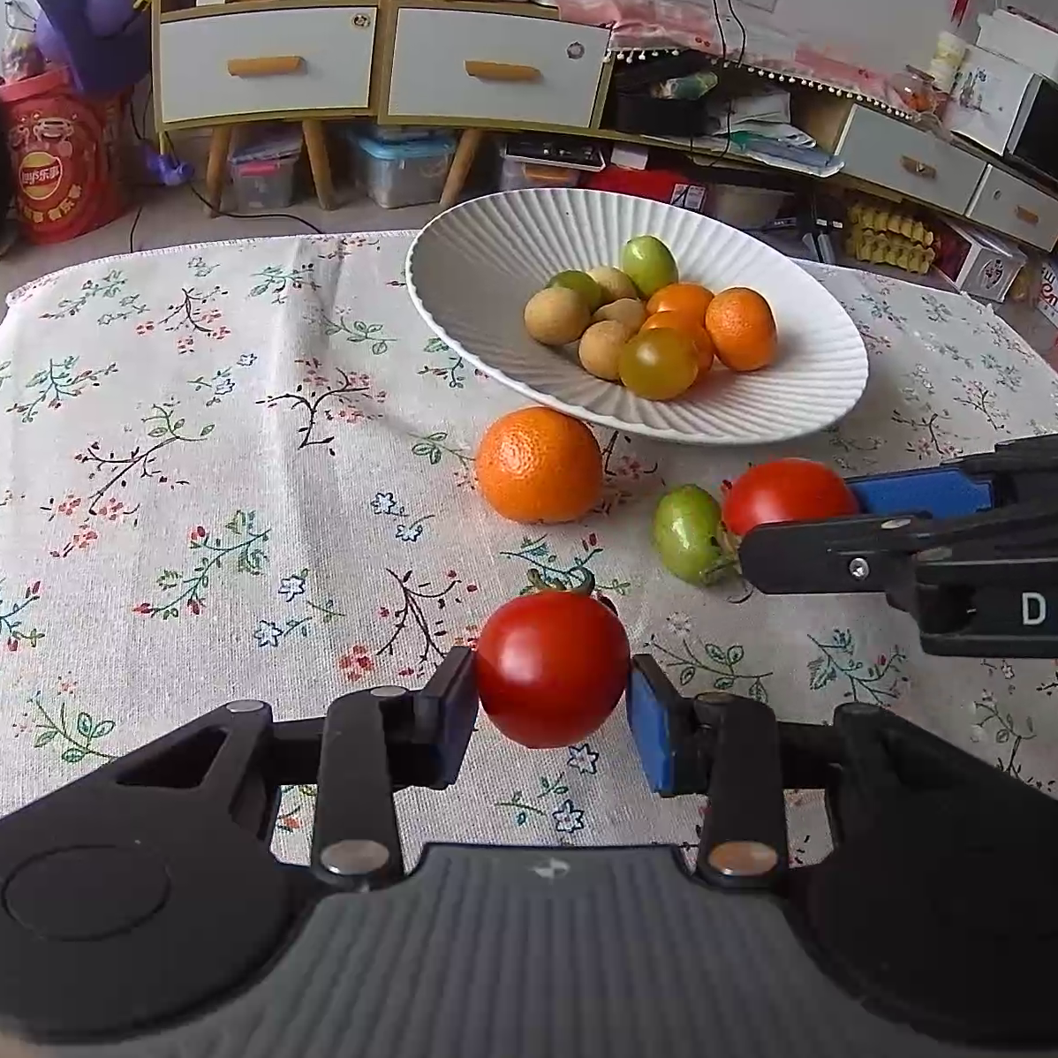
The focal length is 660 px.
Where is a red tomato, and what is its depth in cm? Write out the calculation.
Pixel: (553, 653)
Opposite edges: (551, 592), (551, 747)
Size in pixels = 747 − 592 = 155 px
True size ≈ 3.4 cm
Distance from the camera = focal length × true size / size in pixels = 660 × 3.4 / 155 = 14.5 cm
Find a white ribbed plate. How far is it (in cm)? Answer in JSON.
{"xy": [479, 262], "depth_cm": 28.5}
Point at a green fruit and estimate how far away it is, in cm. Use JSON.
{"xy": [646, 258], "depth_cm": 29.6}
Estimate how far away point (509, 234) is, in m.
0.306
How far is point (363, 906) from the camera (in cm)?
5.2
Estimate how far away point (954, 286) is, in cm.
143.1
